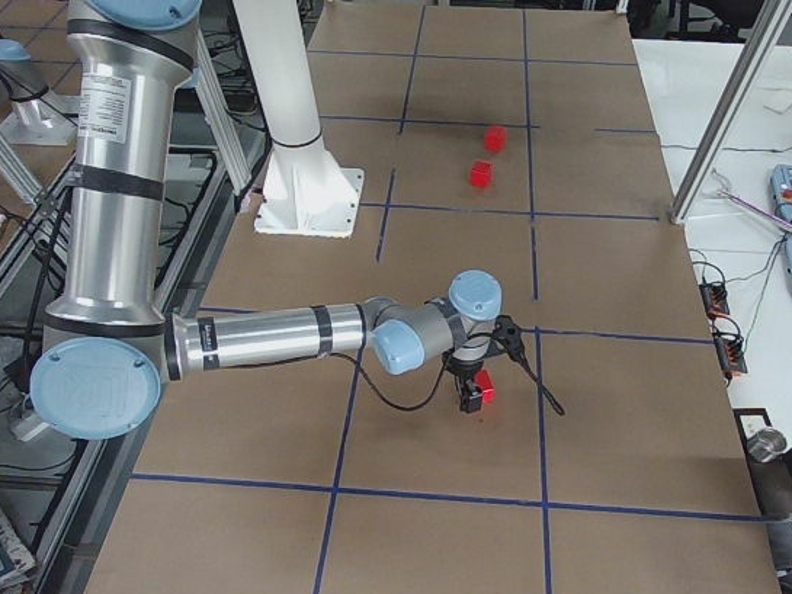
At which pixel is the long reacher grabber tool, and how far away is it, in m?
(757, 209), 1.620 m
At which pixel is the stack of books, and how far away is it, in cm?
(12, 571), 154.4 cm
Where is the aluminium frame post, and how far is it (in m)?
(768, 25), 1.023 m
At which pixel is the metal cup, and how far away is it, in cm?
(765, 445), 108.6 cm
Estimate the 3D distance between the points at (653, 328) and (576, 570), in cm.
58.6
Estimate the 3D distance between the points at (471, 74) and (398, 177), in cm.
59.4
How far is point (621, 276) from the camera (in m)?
1.341
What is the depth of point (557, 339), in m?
1.224
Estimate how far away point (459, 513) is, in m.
1.000
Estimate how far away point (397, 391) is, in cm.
114.4
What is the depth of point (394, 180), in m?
1.550
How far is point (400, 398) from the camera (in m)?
1.129
